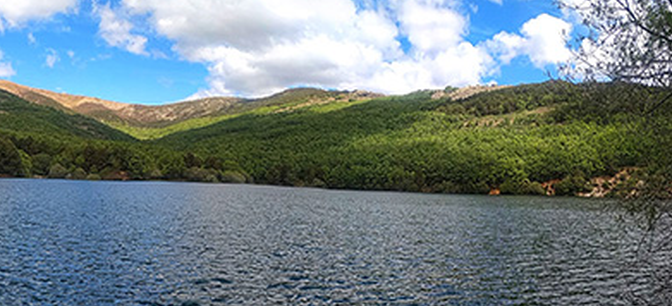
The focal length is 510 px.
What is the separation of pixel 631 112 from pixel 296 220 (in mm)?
48142

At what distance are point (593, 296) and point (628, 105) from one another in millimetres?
15504

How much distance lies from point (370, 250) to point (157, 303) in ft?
69.1

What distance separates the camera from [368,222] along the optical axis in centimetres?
6176

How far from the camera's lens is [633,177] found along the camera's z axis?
1544 cm

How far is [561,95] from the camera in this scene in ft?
50.8

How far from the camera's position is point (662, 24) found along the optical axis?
14.2m

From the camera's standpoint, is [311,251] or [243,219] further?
[243,219]

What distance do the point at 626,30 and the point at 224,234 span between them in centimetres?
3595

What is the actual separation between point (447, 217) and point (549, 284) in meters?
42.8

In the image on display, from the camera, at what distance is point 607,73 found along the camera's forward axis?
1502 centimetres

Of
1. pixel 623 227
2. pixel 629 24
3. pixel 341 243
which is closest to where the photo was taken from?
pixel 629 24

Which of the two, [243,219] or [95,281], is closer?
[95,281]

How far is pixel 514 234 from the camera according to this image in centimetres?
5339

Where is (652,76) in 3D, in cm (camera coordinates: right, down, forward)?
(824, -196, 1439)

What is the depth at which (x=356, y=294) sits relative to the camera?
81.4ft

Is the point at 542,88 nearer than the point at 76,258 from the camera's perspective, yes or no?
Yes

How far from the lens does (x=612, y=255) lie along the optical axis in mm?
40598

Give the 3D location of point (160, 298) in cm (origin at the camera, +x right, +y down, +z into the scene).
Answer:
(-789, 652, 2202)

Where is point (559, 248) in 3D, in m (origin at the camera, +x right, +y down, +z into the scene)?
(18.43, 8.05, 43.96)

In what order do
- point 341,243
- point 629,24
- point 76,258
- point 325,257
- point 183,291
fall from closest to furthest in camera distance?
point 629,24, point 183,291, point 76,258, point 325,257, point 341,243

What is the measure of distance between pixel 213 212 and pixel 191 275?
40673 millimetres

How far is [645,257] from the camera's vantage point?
135 feet
